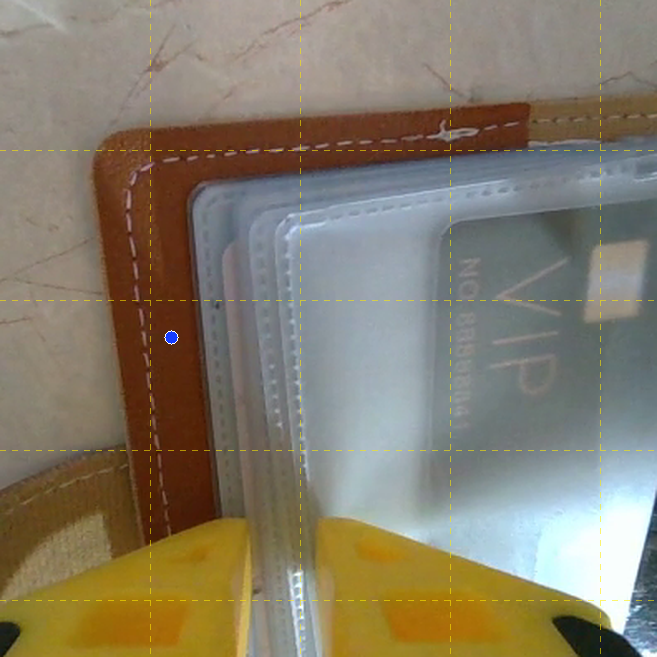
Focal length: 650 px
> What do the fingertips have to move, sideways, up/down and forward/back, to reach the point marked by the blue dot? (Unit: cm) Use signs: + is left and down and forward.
[+1.4, -3.3, +0.4]
